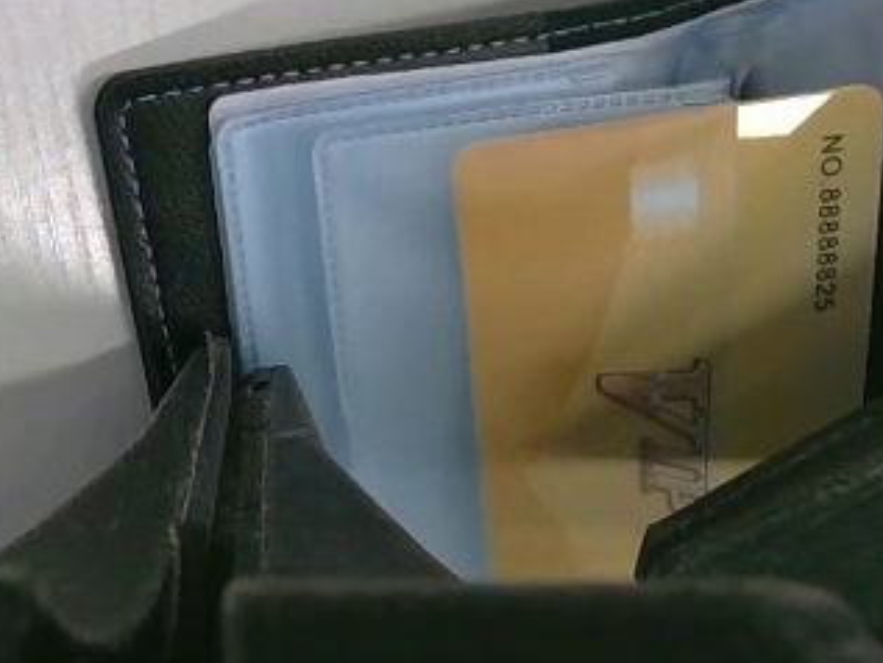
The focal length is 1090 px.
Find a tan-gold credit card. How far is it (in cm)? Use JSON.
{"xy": [667, 266], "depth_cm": 14.3}
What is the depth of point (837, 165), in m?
0.137
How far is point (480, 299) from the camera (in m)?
0.146
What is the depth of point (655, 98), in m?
0.148
